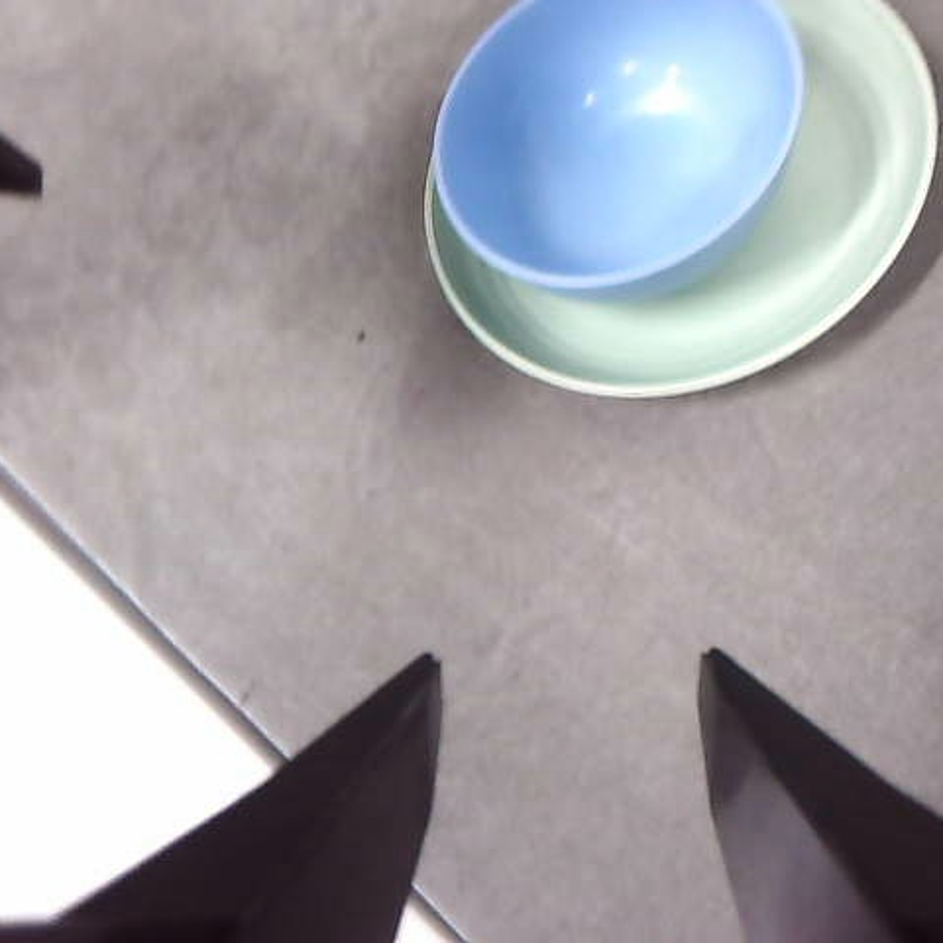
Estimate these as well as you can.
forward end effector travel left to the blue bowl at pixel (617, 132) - 11.5 inches
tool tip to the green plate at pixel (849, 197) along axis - 9.7 inches
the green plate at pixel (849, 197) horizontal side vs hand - right
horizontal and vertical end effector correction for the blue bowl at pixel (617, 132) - right 0.8 inches, then up 2.7 inches
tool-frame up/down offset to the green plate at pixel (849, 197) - up 1.8 inches
